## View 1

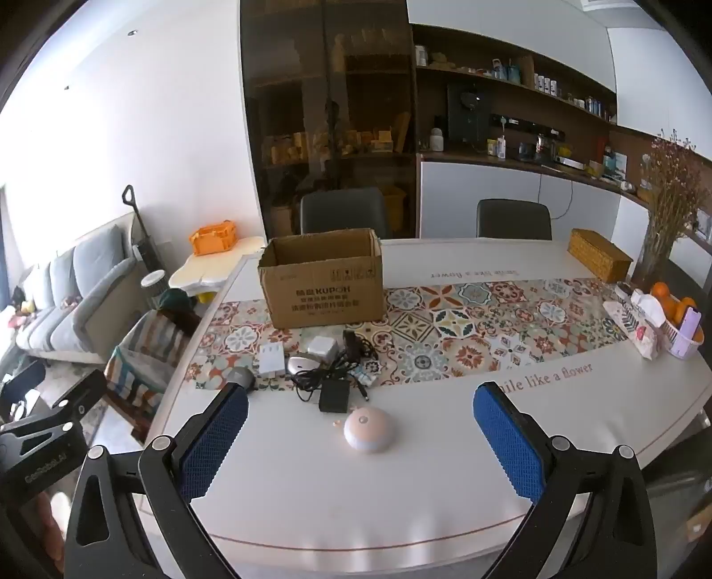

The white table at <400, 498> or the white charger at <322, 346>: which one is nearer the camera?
the white table
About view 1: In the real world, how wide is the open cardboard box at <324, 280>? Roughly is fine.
approximately 23 cm
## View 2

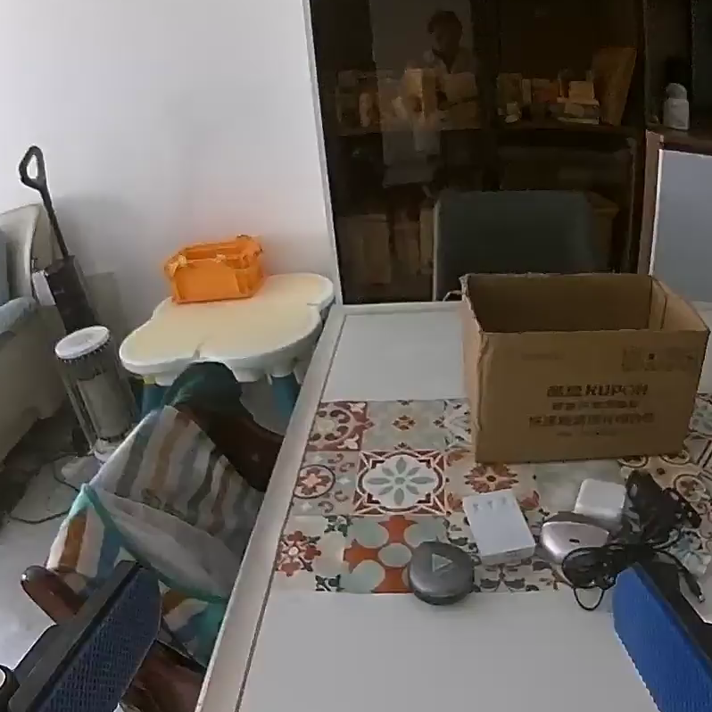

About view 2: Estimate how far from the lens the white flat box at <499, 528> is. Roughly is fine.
approximately 46 cm
